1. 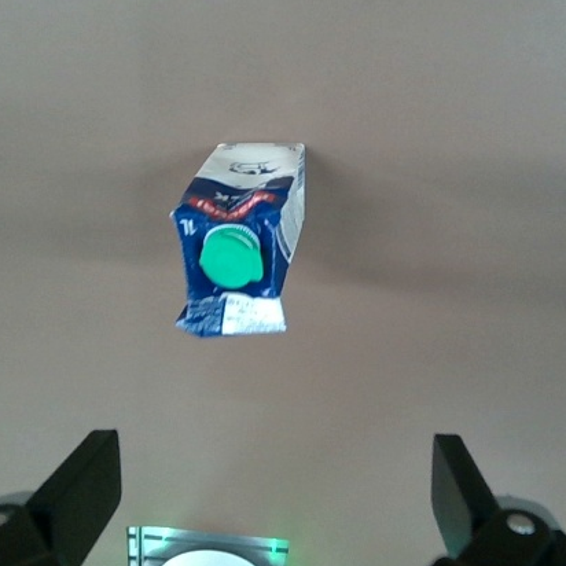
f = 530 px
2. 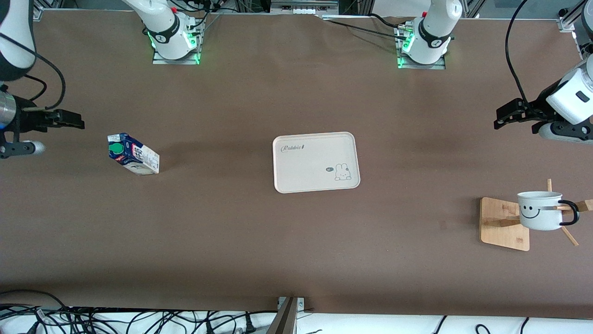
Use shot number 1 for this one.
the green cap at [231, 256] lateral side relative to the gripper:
left
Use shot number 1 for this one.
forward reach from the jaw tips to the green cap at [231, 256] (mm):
123
